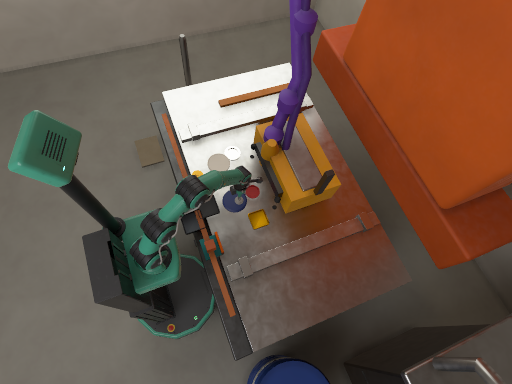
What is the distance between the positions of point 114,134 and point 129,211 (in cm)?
78.2

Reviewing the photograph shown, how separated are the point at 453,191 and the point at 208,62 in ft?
8.849

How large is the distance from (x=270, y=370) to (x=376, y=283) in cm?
74.8

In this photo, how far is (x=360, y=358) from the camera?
2198 millimetres

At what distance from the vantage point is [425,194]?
174.4 centimetres

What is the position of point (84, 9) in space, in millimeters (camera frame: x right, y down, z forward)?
(-1532, -1631, 2847)

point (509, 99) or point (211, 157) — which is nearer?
point (509, 99)

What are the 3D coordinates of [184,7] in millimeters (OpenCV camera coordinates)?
(-714, -1843, 3183)

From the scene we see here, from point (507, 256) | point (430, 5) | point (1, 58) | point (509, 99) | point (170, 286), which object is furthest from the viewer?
point (1, 58)

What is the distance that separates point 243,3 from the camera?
339.1cm

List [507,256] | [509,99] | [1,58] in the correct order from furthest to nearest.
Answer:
[1,58], [507,256], [509,99]

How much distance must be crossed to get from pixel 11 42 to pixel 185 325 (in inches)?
114.91

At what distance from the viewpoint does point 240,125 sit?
205.5cm

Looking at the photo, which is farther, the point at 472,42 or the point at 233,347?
the point at 233,347

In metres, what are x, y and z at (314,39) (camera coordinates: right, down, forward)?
(0.671, -1.750, 3.655)

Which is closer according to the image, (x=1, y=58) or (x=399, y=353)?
(x=399, y=353)

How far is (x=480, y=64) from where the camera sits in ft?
4.102

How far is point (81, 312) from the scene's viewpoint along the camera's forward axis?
2281 mm

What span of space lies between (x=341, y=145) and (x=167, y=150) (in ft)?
5.742

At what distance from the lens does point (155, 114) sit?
2149 millimetres

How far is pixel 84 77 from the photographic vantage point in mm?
3135

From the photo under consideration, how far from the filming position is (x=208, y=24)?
345.6cm

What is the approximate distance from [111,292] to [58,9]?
2848 mm
